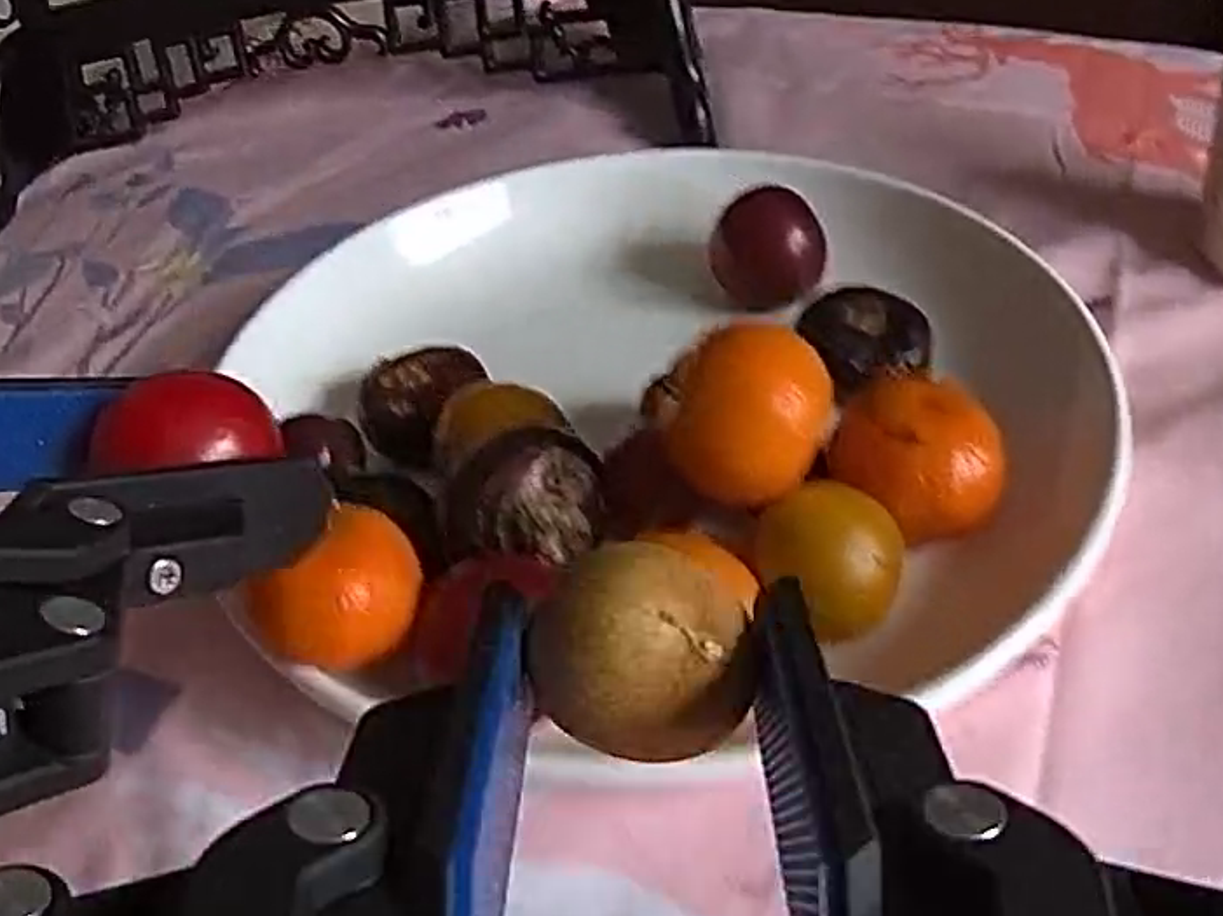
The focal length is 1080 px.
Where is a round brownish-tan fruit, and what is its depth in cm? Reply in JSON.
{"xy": [641, 644], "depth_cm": 10.9}
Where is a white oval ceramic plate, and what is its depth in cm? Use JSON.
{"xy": [1068, 496], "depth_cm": 24.8}
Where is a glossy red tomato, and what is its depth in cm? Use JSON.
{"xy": [178, 417], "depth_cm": 15.4}
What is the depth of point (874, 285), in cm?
35.5
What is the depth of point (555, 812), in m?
0.22
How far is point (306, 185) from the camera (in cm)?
47.4
